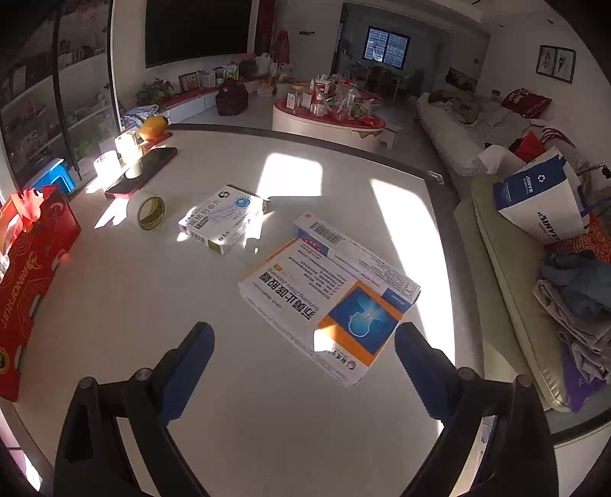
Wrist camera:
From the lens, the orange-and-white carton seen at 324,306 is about 17.3 cm away.
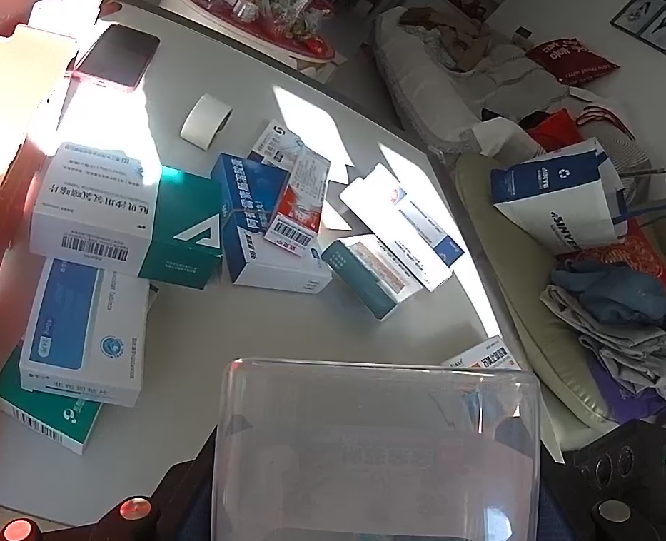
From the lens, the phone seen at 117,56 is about 39.7 cm away.
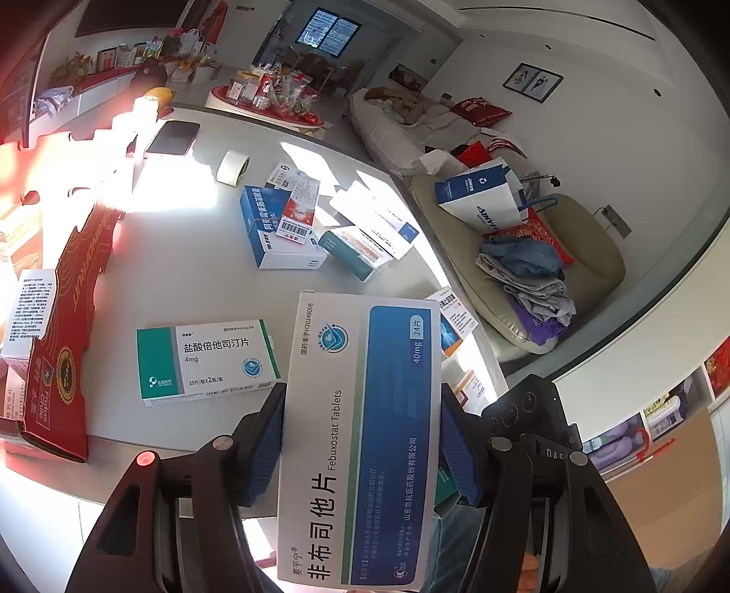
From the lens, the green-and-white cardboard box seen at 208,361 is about 17.7 cm away.
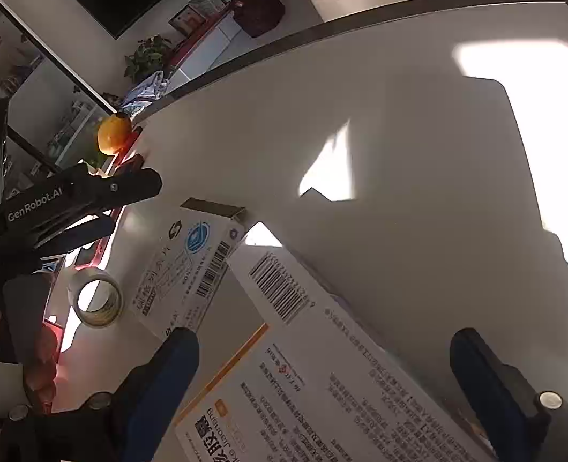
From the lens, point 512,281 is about 10.5 cm away.
